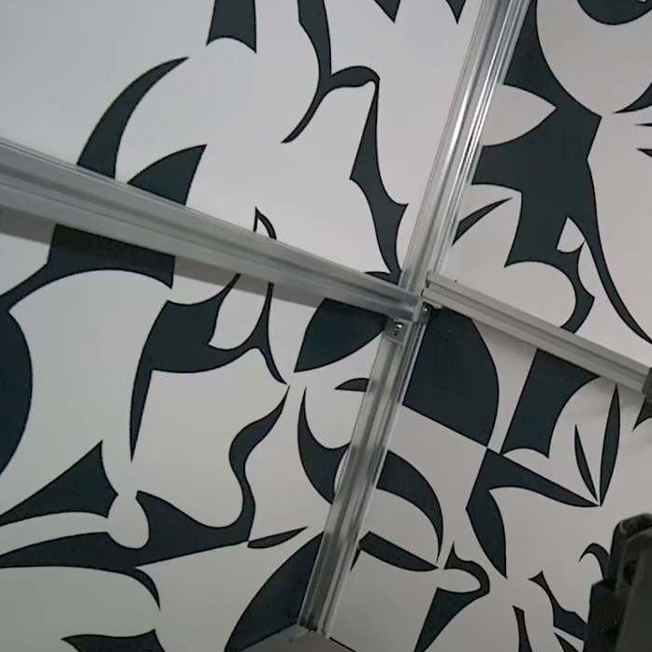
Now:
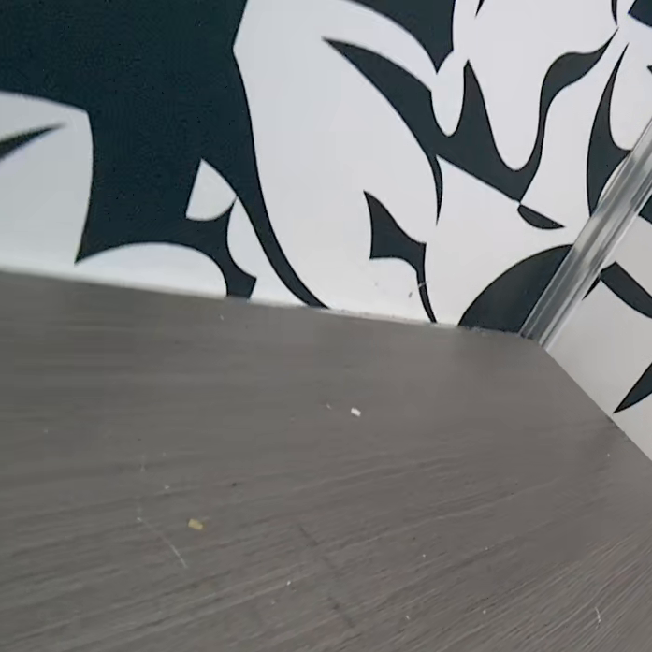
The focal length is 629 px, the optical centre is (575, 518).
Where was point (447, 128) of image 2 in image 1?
[138, 543]
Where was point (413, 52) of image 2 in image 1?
[76, 520]
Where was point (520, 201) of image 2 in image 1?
[247, 540]
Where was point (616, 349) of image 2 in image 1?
[394, 606]
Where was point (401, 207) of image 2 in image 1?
[112, 622]
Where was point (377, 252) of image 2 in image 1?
out of view
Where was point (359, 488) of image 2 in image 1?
out of view
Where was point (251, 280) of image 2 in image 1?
out of view
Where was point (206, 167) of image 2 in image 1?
out of view
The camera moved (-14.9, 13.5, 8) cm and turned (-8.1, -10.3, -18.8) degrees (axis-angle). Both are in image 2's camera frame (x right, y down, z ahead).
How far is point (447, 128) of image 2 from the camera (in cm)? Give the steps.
Match in image 1: (138, 543)
Lens distortion: small, but non-square pixels can throw off triangulation
Depth by eye ≈ 52.2 cm
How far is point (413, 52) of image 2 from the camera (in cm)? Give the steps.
Match in image 1: (76, 520)
Lens distortion: small, but non-square pixels can throw off triangulation
Depth by eye ≈ 45.5 cm
